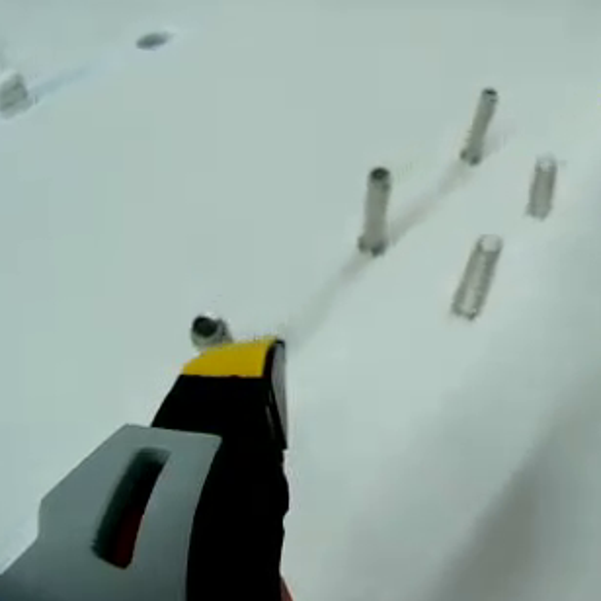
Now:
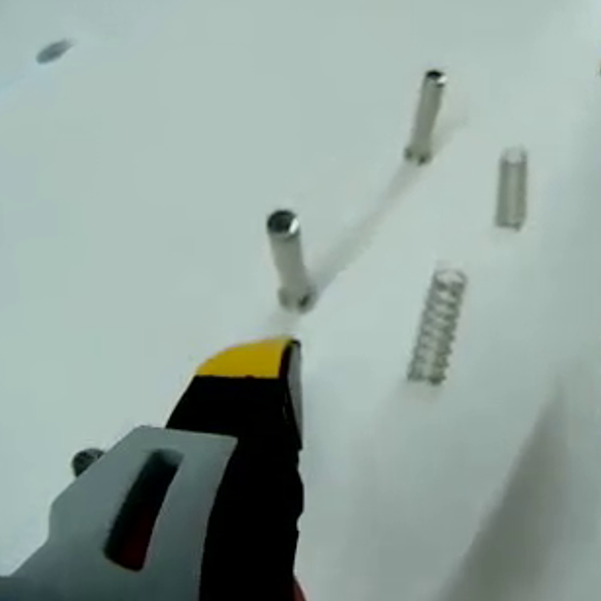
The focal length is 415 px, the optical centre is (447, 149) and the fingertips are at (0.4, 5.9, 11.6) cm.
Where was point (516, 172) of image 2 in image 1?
[546, 177]
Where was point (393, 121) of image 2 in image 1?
[451, 126]
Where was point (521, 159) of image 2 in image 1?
[551, 167]
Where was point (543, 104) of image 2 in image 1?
[573, 128]
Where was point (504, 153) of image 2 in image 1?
[538, 160]
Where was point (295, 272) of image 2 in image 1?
[376, 224]
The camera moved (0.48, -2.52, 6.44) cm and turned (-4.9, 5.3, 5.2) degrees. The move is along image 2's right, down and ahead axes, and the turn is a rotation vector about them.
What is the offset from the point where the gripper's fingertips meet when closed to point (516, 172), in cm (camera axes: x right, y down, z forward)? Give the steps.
Same point in image 1: (546, 177)
Lens distortion: small
Without the rotation = (546, 177) rotated by (4.9, -5.3, -5.2) degrees = (507, 134)
Disparity in y = 134 - 172 = -38 px
Pixels from centre = 134 - 149 = -15 px
Depth = (focal length * move down - pixels from centre * move ahead) / disparity = (415 * (-2.52) - (-15) * 6.44) / (-38) = (-1045.8 - (-96.6)) / (-38) = -949.2 / (-38) = 25.0 cm
Right of the camera = (x - centre x) * depth / focal length = (516 - 447) * 25.0 / 415 = 4.2 cm
Down from the camera = (y - centre y) * depth / focal length = (172 - 149) * 25.0 / 415 = 1.4 cm
From the fingertips = (right, down, depth) - fingertips = (4.2, 1.4, 25.0) - (0.4, 5.9, 11.6) = (3.8, -4.5, 13.4) cm
Between the fingers? no
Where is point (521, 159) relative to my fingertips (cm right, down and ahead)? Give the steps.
Same point in image 1: (551, 167)
Lens distortion: small
Without the rotation = (551, 167) rotated by (4.9, -5.3, -5.2) degrees = (511, 124)
Disparity in y = 124 - 159 = -35 px
Pixels from centre = 124 - 149 = -25 px
Depth = (focal length * move down - pixels from centre * move ahead) / disparity = (415 * (-2.52) - (-25) * 6.44) / (-35) = (-1045.8 - (-161)) / (-35) = -884.8 / (-35) = 25.3 cm
Right of the camera = (x - centre x) * depth / focal length = (521 - 447) * 25.3 / 415 = 4.5 cm
Down from the camera = (y - centre y) * depth / focal length = (159 - 149) * 25.3 / 415 = 0.6 cm
From the fingertips = (right, down, depth) - fingertips = (4.5, 0.6, 25.3) - (0.4, 5.9, 11.6) = (4.1, -5.3, 13.7) cm
Between the fingers? no
